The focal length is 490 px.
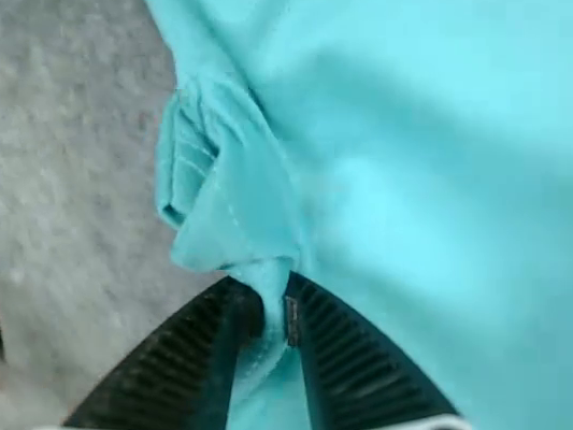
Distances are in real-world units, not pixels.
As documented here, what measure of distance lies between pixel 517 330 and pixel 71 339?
0.164m

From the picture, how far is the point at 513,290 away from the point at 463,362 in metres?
0.032

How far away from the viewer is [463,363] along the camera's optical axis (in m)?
0.158

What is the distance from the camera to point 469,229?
0.447ft

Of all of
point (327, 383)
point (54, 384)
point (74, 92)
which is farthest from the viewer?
point (54, 384)

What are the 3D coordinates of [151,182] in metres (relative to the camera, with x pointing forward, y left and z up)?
(0.152, 0.042, 0.010)

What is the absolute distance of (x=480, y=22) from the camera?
0.362ft

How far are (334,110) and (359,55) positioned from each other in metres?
0.015

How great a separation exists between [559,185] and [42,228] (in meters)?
0.161

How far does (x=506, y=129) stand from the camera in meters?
0.120

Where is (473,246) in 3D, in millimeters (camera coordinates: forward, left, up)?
(138, -53, -9)

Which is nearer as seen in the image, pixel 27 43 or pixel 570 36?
pixel 570 36

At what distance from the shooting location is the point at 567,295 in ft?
0.457

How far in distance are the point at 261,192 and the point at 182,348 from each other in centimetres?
5.1

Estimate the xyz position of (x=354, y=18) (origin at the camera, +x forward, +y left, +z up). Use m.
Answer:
(0.115, -0.016, 0.046)

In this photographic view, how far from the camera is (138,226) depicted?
16.2 centimetres

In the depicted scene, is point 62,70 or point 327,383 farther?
point 62,70

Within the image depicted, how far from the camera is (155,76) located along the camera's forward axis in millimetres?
134

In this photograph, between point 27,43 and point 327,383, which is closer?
point 327,383

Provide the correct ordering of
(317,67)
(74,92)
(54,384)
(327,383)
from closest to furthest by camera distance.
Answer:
(327,383)
(317,67)
(74,92)
(54,384)

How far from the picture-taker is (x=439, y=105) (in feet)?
0.395

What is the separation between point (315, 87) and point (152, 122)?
0.049m

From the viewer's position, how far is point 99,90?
0.459 ft
